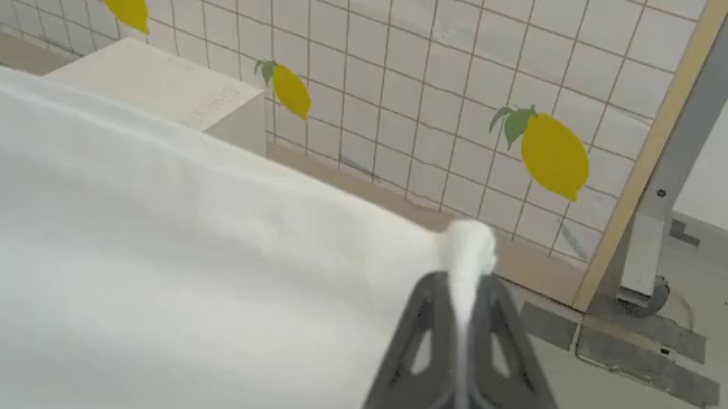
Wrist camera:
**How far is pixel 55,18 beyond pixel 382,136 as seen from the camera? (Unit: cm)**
18.2cm.

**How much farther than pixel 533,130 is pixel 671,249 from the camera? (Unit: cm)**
Pixel 671,249 is 19.3cm farther back.

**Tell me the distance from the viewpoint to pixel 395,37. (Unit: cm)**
71.6cm.

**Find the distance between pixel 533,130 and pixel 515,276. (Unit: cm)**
Estimated: 21.2cm.

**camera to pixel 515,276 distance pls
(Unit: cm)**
Looks like 81.2cm.

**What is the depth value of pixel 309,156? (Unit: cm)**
Depth: 87.9cm.

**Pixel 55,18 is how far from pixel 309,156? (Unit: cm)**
Straight line: 43.2cm.

